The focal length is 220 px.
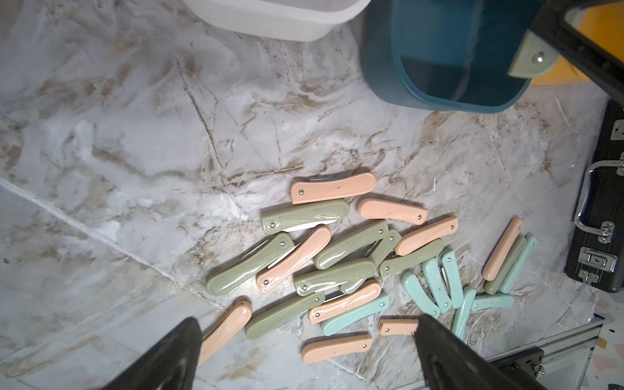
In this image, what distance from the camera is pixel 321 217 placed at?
23.8 centimetres

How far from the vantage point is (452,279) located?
31.8 cm

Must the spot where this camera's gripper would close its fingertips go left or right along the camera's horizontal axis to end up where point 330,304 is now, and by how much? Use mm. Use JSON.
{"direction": "right", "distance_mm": 27}

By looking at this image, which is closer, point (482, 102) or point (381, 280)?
point (482, 102)

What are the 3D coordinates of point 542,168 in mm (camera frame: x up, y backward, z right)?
(50, -337, 361)

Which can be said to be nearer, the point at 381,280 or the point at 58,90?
the point at 58,90

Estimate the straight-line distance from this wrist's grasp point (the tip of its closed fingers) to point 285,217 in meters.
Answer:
0.14

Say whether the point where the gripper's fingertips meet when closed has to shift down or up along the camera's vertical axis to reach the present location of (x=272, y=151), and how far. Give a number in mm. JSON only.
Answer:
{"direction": "up", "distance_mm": 98}

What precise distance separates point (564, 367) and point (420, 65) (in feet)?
2.33

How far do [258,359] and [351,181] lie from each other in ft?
0.75

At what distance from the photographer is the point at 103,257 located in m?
0.20

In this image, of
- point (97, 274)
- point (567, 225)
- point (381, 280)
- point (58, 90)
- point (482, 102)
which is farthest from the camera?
point (567, 225)

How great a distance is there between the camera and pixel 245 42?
194 millimetres

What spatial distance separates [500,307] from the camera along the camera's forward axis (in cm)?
38.1

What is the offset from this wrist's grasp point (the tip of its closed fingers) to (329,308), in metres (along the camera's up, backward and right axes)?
(-0.070, -0.171, 0.026)

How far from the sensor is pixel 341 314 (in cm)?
27.5

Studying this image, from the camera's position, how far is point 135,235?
201mm

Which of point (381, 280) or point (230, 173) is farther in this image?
point (381, 280)

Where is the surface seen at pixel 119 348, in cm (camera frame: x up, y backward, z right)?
(-13.6, -21.8, -18.8)

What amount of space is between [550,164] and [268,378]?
0.51 meters

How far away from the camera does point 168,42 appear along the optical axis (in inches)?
7.06

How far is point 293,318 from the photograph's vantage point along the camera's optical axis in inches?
10.49

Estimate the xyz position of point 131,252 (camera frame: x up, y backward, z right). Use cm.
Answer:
(-4.3, -20.3, -16.4)

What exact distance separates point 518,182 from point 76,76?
521 millimetres

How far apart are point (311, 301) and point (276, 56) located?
24.5 centimetres

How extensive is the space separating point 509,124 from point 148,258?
0.46 metres

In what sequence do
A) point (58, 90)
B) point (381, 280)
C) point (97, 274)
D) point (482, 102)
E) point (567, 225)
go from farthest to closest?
1. point (567, 225)
2. point (381, 280)
3. point (482, 102)
4. point (97, 274)
5. point (58, 90)
